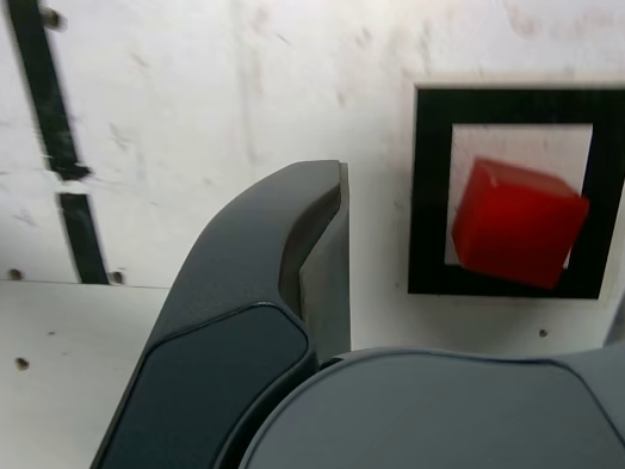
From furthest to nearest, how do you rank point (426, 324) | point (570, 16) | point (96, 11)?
point (426, 324) → point (96, 11) → point (570, 16)

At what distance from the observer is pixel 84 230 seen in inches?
9.89

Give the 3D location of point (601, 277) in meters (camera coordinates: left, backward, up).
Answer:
(-0.132, -0.207, -0.020)

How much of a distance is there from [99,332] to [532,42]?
0.879 ft

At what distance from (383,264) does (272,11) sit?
0.404 feet

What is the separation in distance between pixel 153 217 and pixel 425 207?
135 mm

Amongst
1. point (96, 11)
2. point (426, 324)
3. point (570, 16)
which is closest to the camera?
point (570, 16)

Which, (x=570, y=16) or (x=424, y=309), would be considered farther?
(x=424, y=309)

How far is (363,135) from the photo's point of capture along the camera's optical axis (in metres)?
0.202

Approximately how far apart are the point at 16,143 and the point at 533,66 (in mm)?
245

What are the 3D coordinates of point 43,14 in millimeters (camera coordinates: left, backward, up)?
(120, -209, 98)

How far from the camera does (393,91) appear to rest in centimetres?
19.2

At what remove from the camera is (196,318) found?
0.078m

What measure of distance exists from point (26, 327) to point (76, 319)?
3.6cm

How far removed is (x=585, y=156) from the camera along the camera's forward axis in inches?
7.36

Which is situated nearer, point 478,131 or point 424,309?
point 478,131

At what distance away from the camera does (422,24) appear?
18.0 centimetres

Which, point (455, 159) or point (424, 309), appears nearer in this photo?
point (455, 159)

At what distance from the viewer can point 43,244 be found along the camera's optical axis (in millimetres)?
259

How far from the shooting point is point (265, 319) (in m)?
0.075

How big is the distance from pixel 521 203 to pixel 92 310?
0.235 meters

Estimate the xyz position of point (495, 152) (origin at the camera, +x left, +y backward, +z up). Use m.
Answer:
(-0.078, -0.193, 0.035)

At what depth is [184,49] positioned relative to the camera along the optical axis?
7.98 inches
